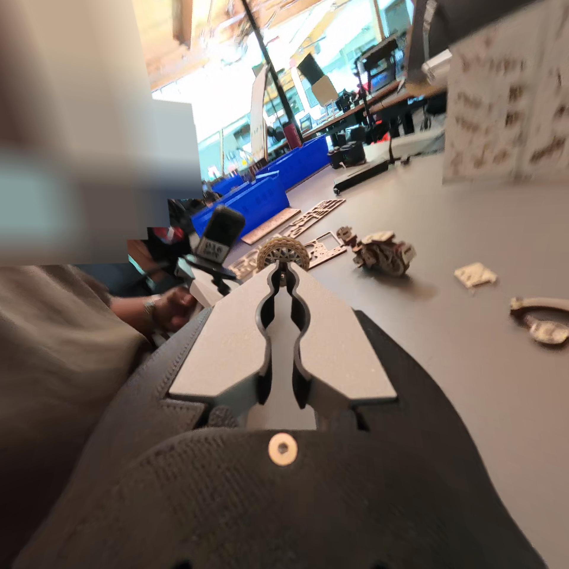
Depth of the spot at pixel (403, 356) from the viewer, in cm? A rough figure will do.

About 8cm.

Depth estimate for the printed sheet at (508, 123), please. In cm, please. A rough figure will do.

About 29cm.

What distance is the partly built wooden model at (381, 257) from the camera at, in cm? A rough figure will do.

About 27cm.

